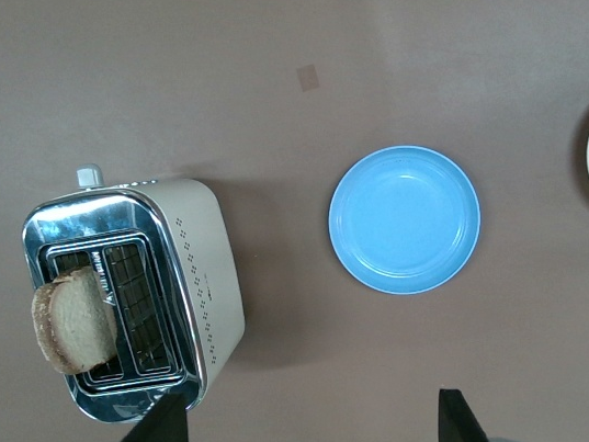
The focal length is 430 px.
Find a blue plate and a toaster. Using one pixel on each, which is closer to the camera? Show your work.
Blue plate: pixel (403, 211), depth: about 57.5 cm
Toaster: pixel (153, 238), depth: about 41.3 cm
Depths: 41.3 < 57.5
Closer: toaster
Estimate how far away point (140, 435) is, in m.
0.119
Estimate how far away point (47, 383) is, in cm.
65.2
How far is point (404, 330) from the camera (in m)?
0.616
